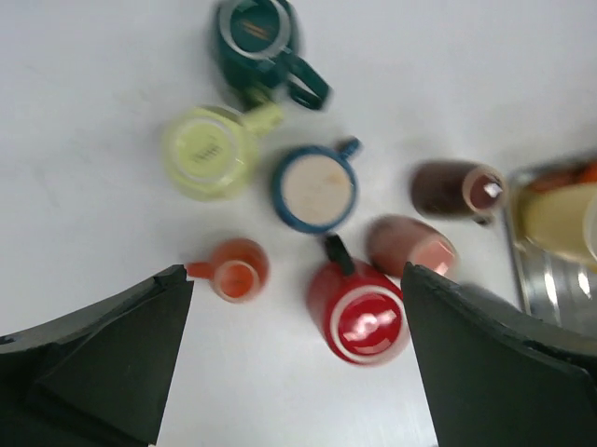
Ranked by vertical place in the image, with rank 1 nearest the top edge, which of the orange mug seen at column 237, row 267 or the dark teal mug seen at column 257, row 60 has the higher-numbered rank?
The orange mug.
After rotating the image 180 degrees, would the orange mug seen at column 237, row 267 be shown lower than the dark teal mug seen at column 257, row 60?
No.
